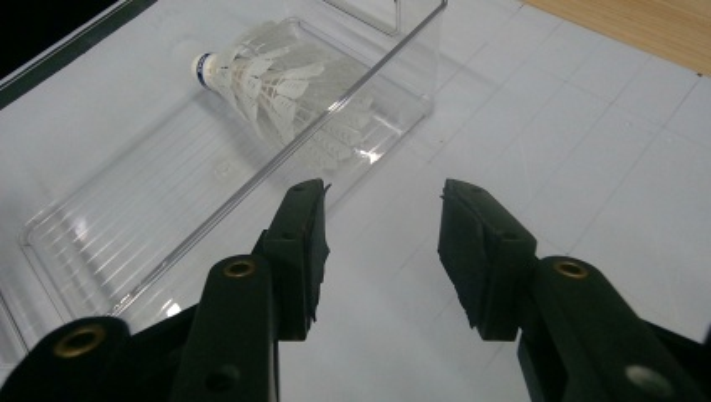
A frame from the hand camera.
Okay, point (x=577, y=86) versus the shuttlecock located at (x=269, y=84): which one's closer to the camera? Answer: the shuttlecock located at (x=269, y=84)
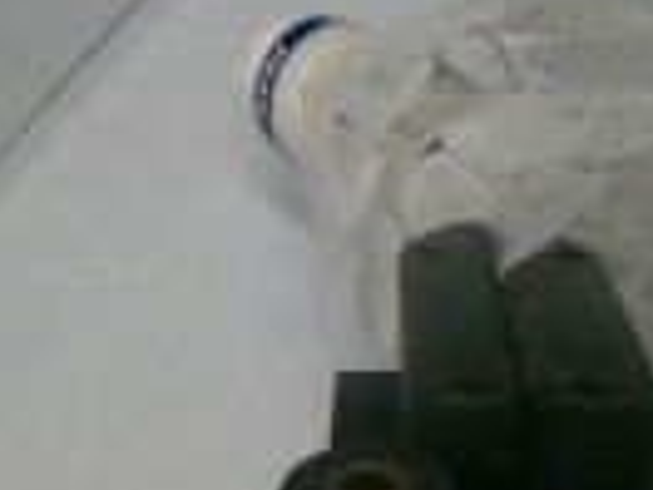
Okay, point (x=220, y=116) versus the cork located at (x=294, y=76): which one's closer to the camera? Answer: the cork located at (x=294, y=76)
